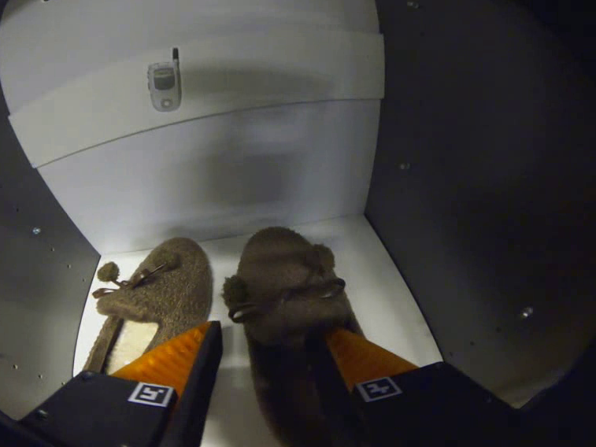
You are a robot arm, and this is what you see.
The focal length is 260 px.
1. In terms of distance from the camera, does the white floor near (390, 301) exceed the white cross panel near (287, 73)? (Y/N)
Y
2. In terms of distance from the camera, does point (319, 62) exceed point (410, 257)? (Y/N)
N
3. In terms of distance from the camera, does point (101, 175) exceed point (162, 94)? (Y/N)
Y
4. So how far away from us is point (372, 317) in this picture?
about 20.5 centimeters
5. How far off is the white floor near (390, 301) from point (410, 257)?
about 4.9 centimeters
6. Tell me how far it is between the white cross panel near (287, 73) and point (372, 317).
about 23.5 centimeters
